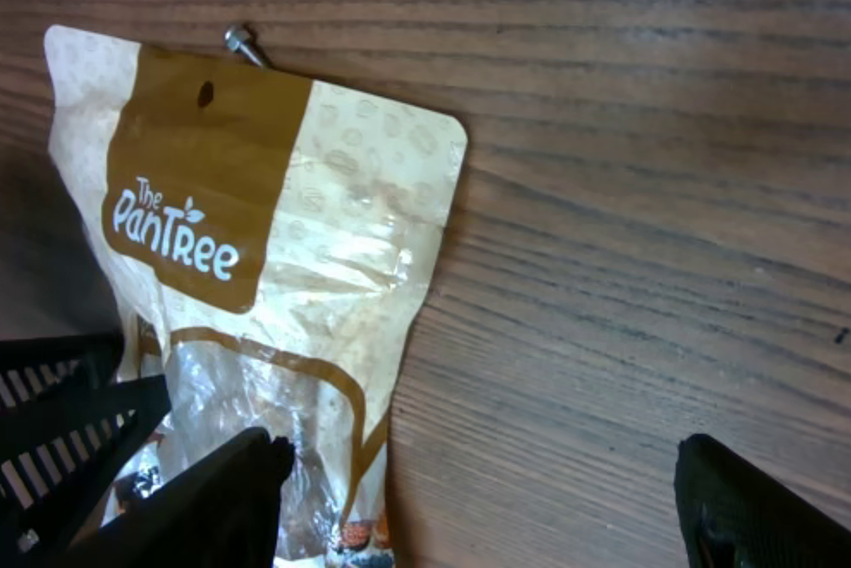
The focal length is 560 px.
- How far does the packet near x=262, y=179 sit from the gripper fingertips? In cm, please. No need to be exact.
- approx. 11 cm
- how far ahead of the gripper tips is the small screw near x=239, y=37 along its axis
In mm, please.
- approx. 97 mm
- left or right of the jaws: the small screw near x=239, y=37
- left
